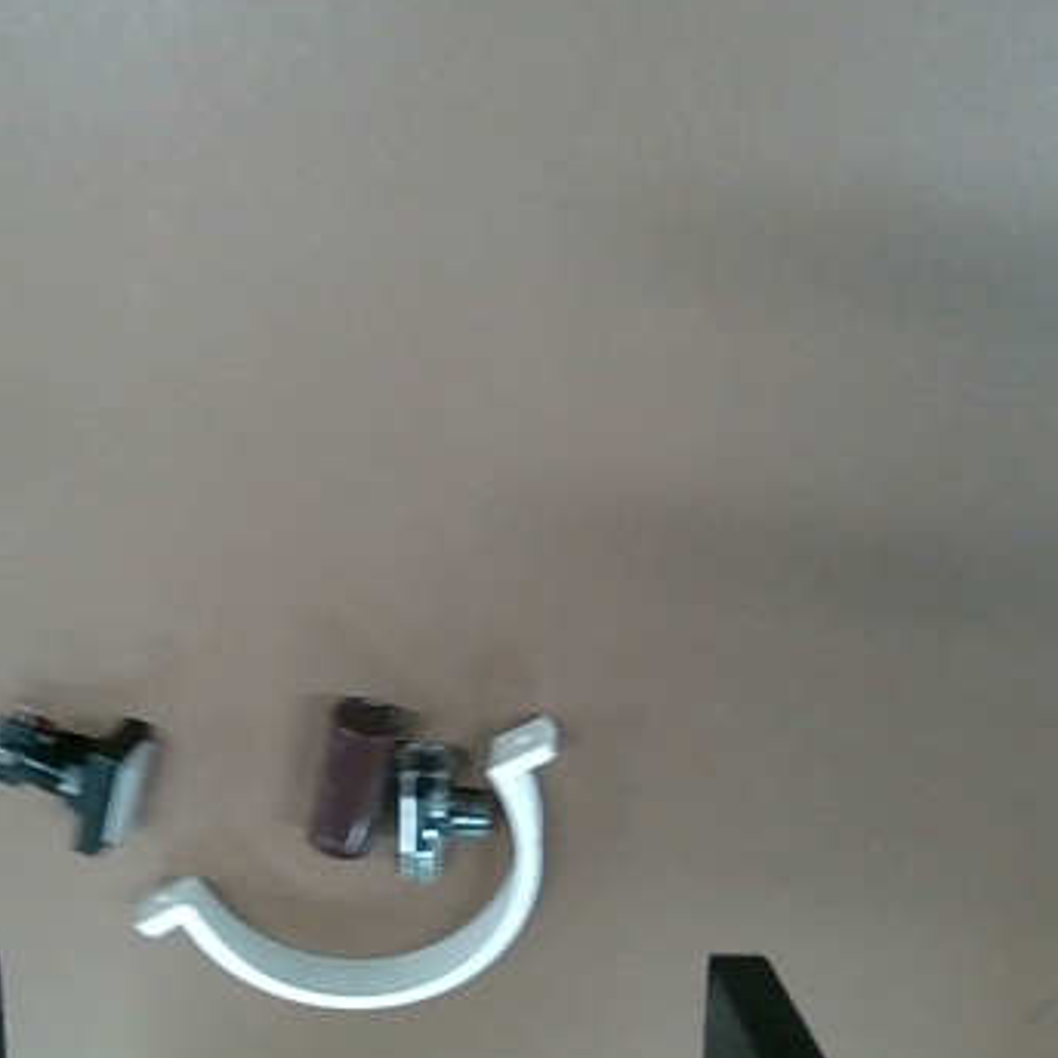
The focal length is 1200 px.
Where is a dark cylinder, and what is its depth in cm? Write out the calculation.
Position in the image: (368, 726)
Opposite edges: (343, 855), (372, 700)
Apparent span = sqrt((372 - 343)^2 + (855 - 700)^2) = 158 px
Actual span ≈ 6.5 cm
Depth = focal length * actual span / apparent span = 1200 * 6.5 / 158 = 49.4 cm
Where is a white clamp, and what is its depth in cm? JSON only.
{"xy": [353, 985], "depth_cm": 52.8}
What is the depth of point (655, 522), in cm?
45.7
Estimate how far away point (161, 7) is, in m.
0.398
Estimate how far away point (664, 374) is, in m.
0.436
